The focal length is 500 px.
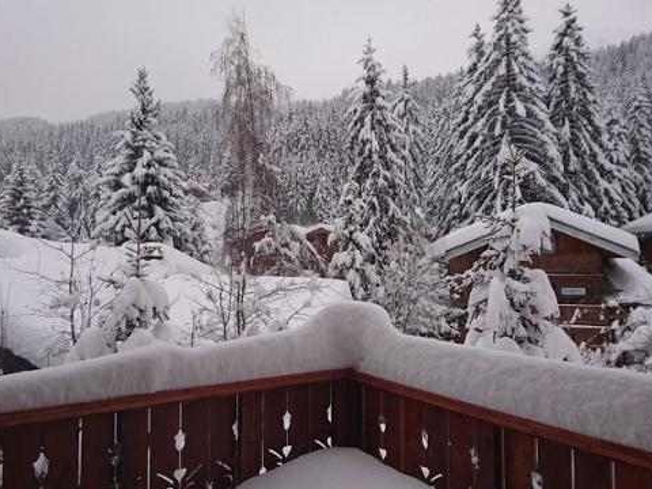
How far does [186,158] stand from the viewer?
2074cm

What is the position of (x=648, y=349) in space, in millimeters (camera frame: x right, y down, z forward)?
(5216, 1708, 8465)

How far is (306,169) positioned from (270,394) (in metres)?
18.1

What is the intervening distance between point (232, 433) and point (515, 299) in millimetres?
4158

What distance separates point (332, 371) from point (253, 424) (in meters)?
0.64

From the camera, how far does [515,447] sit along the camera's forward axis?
247cm

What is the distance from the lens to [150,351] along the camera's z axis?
8.76ft

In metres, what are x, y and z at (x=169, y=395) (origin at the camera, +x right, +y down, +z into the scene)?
(-0.86, 0.83, 2.70)

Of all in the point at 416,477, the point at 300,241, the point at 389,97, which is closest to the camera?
the point at 416,477

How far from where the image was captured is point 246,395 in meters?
3.05

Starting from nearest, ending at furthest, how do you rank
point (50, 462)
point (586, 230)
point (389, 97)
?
point (50, 462) → point (586, 230) → point (389, 97)

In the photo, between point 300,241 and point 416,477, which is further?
point 300,241

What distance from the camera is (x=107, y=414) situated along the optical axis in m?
2.56

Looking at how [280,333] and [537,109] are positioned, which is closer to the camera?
[280,333]

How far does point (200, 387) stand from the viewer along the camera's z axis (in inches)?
111

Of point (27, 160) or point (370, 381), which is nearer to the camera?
point (370, 381)

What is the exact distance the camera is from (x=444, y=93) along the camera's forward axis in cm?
3198

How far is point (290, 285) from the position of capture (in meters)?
10.1

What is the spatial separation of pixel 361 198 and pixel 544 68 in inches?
530

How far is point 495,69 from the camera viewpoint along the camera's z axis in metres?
23.4

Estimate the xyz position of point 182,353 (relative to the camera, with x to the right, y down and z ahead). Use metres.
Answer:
(-0.80, 0.61, 2.76)

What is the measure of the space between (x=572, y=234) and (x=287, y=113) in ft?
31.4

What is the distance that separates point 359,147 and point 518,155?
41.3ft
